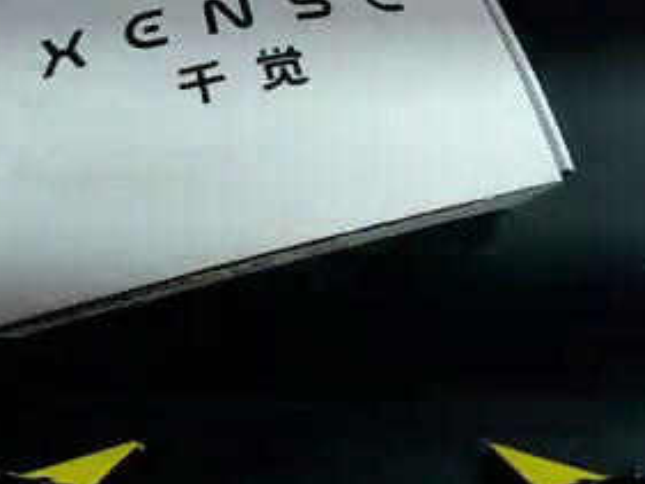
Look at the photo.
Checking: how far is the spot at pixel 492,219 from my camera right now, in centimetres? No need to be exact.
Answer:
19 centimetres
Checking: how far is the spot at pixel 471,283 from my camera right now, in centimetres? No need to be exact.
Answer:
18 centimetres
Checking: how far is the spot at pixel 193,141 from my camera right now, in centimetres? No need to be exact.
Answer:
13 centimetres
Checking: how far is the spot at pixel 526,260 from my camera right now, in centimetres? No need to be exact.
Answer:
19 centimetres
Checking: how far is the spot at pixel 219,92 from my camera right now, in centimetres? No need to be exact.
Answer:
13 centimetres
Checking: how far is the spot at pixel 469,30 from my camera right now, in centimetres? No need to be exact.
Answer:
15 centimetres
